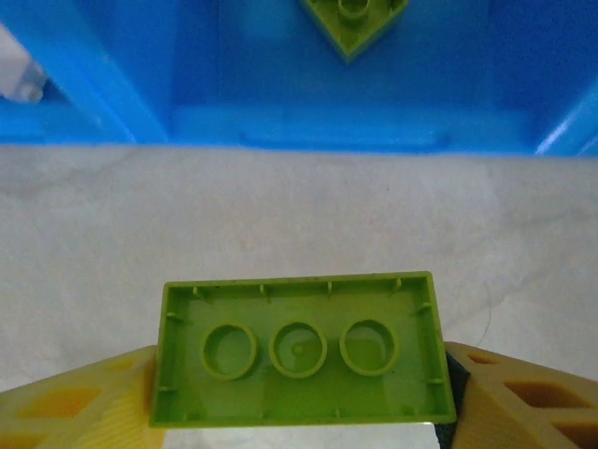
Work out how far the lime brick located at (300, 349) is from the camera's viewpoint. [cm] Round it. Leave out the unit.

9

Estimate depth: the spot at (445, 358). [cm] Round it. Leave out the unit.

8

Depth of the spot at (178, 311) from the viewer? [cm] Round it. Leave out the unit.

9

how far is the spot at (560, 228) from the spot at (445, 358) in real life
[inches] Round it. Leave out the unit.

6

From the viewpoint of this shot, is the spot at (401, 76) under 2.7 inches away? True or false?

false

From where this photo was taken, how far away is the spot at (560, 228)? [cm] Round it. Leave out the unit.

18

